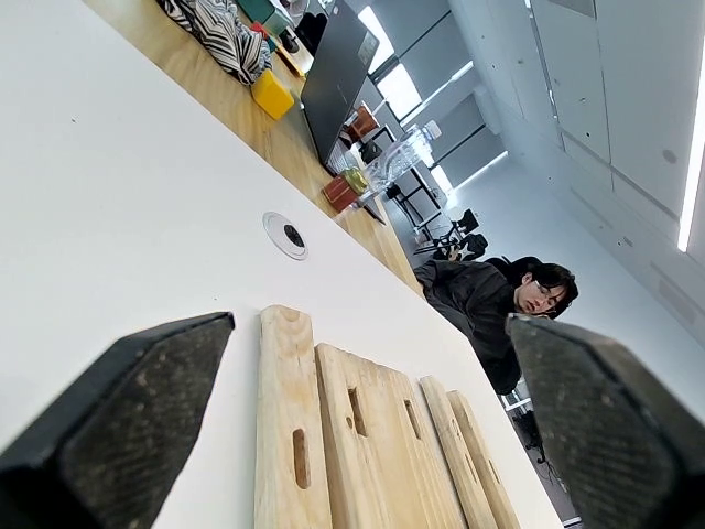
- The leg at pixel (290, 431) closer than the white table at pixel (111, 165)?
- yes
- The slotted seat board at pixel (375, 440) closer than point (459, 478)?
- yes
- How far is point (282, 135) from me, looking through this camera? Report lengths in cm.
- ~56 centimeters
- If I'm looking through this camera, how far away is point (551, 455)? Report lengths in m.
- ~0.07 meters
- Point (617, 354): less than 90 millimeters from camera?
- yes
